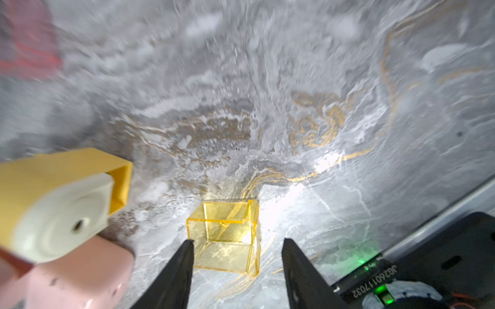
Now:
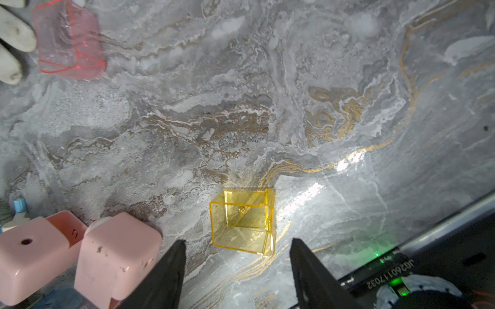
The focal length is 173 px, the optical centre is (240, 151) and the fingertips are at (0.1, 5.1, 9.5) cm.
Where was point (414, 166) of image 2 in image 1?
[395, 173]
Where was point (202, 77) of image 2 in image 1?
[176, 79]
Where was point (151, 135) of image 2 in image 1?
[118, 143]
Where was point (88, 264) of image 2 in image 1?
[40, 300]
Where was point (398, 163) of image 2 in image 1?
[381, 170]
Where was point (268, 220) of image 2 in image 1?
[252, 233]
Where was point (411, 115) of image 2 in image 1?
[392, 121]
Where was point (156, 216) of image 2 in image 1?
[127, 234]
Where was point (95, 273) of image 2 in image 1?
out of view
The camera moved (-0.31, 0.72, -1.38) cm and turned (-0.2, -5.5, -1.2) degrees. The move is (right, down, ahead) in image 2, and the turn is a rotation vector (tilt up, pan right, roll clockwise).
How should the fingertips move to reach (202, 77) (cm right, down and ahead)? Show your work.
Same point in image 1: (176, 79)
Lens distortion: small
Corrected for the turn = (176, 79) rotated by (0.2, 5.5, 1.2) degrees = (196, 79)
Disparity in x = 196 − 202 = -6 px, too small to triangulate
Depth by eye ≈ 17.7 cm
Right of the camera ≈ -3.8 cm
Down from the camera ≈ -7.0 cm
From the fingertips = (right, down, depth) − fingertips = (-3.8, -7.0, 17.7) − (0.1, 5.1, 9.5) = (-3.9, -12.1, 8.2) cm
Between the fingers? no
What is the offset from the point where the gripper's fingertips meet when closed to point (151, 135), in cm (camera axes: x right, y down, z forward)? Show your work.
Same point in image 1: (118, 143)
Lens distortion: small
Corrected for the turn = (118, 143) rotated by (0.2, 5.5, 1.2) degrees = (142, 141)
Disparity in x = 142 − 151 = -9 px, too small to triangulate
Depth by eye ≈ 20.2 cm
Right of the camera ≈ -10.3 cm
Down from the camera ≈ -1.7 cm
From the fingertips = (right, down, depth) − fingertips = (-10.3, -1.7, 20.2) − (0.1, 5.1, 9.5) = (-10.4, -6.8, 10.7) cm
Between the fingers? no
